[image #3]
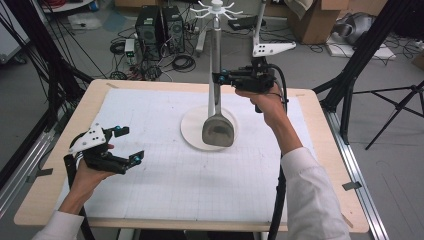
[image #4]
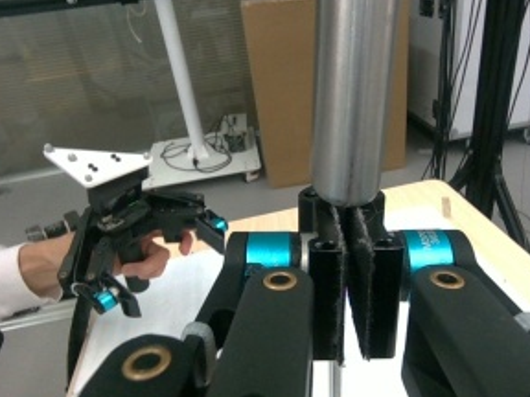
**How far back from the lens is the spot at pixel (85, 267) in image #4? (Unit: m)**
0.4

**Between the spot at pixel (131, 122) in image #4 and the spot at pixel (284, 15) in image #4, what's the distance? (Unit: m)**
1.4

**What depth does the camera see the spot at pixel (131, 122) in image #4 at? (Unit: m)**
2.7

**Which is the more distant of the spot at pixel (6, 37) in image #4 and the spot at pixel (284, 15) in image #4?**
spot at pixel (6, 37) in image #4

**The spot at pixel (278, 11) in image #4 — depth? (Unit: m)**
1.7

